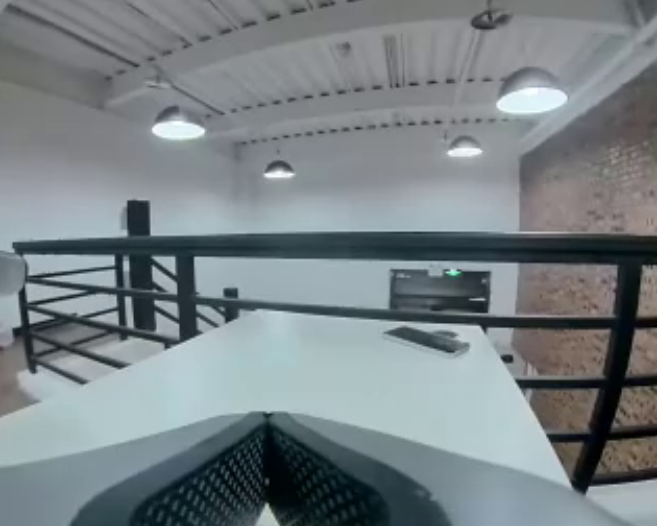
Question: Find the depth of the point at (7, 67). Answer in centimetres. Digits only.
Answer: 186.1

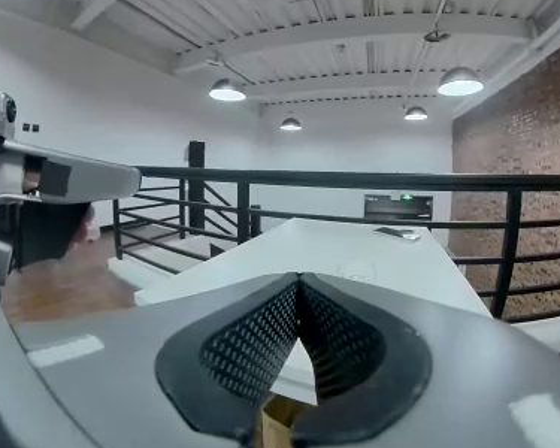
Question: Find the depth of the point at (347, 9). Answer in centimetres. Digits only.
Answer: 187.3

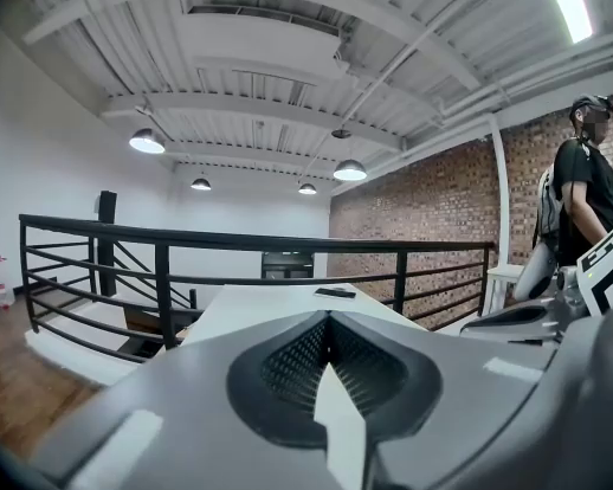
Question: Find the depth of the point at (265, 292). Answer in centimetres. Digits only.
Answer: 73.3

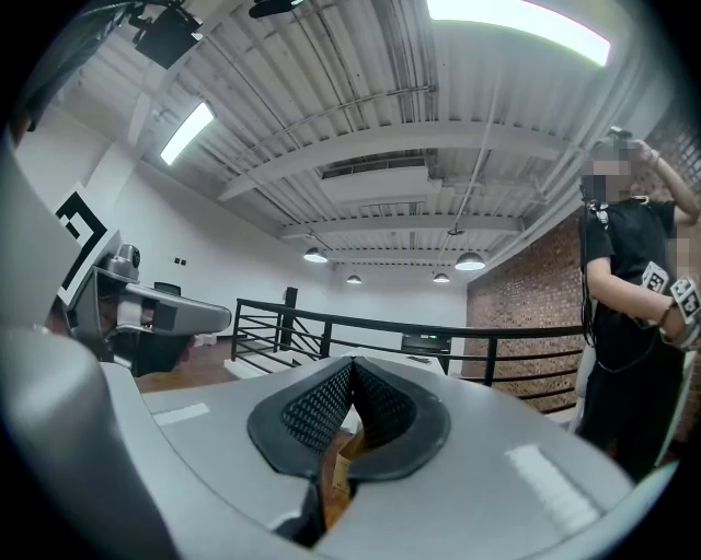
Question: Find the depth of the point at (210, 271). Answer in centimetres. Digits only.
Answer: 270.5

